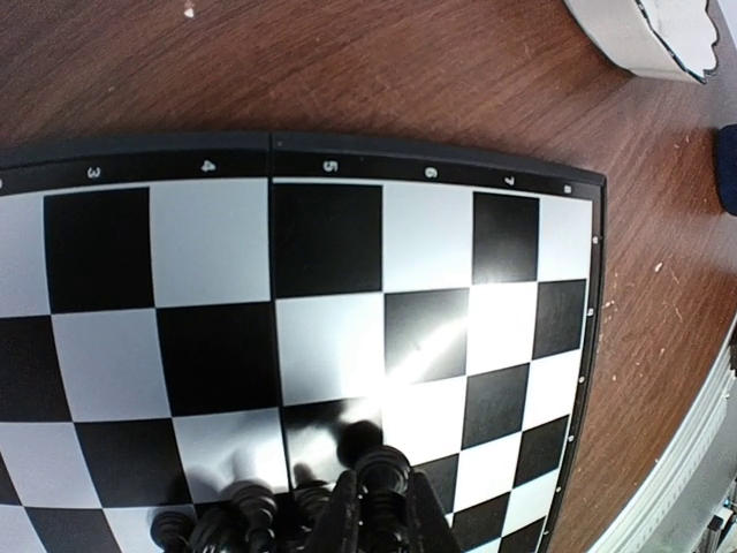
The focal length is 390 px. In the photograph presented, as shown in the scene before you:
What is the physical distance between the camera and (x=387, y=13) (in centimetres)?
11.7

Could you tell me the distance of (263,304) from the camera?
101 mm

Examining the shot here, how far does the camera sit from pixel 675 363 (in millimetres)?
236

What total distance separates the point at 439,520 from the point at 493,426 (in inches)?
3.09

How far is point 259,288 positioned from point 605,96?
194 millimetres

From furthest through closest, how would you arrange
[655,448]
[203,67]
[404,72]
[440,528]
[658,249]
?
[655,448], [658,249], [404,72], [203,67], [440,528]

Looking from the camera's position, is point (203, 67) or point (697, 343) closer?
point (203, 67)

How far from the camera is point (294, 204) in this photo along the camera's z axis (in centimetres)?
10.0

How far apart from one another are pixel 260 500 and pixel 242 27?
14.8 cm

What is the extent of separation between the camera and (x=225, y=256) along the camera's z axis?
0.095m

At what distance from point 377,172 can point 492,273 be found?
0.053 meters

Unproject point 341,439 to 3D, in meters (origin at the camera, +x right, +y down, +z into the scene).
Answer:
(-0.012, 0.048, 0.116)

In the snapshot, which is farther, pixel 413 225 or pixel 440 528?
pixel 413 225

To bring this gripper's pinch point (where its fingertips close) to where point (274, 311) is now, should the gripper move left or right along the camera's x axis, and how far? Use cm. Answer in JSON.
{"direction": "left", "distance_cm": 2.9}

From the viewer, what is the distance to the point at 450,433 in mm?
133

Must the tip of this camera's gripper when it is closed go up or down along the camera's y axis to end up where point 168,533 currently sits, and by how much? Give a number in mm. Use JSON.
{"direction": "down", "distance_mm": 23}

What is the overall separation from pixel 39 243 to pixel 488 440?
0.165 m

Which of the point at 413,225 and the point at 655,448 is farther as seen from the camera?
the point at 655,448

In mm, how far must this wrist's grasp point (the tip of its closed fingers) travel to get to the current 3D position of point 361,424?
27

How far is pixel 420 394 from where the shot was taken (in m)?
0.125

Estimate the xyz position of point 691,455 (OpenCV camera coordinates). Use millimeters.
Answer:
(335, 180, 296)

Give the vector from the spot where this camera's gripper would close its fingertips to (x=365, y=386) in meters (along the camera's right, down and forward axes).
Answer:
(-0.005, -0.023, 0.023)

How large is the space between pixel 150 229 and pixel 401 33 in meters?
0.107

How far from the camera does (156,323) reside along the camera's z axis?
0.090 metres

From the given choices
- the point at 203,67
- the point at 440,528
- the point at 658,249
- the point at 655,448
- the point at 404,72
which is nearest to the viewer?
the point at 440,528

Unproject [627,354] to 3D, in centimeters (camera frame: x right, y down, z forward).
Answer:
(15.1, 4.0, 20.1)

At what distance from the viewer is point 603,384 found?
0.640 feet
